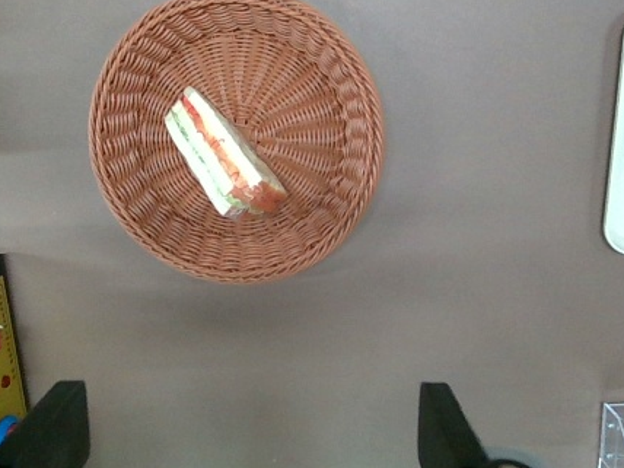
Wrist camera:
How far into the scene is the point at (x=401, y=274), counting from the camera?

64.8 cm

If you measured from the camera, would the point at (x=334, y=357) or the point at (x=597, y=13) be closer?

the point at (x=597, y=13)

In the actual world, the point at (x=401, y=274) is how far from the point at (x=359, y=299)?

5.6 cm

